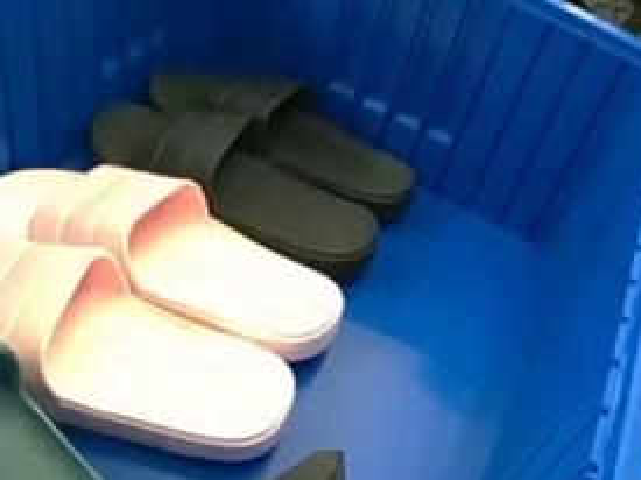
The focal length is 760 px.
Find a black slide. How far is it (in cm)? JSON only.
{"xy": [182, 145], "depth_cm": 55.0}
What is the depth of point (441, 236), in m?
0.606
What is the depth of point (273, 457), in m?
0.441
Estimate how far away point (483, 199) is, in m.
0.630
